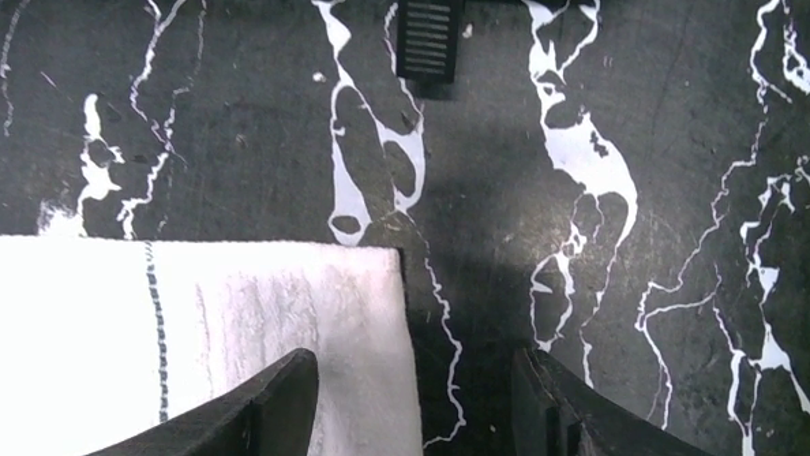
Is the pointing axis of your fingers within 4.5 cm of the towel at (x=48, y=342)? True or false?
False.

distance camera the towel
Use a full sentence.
The towel has a depth from the camera of 15.3 cm.

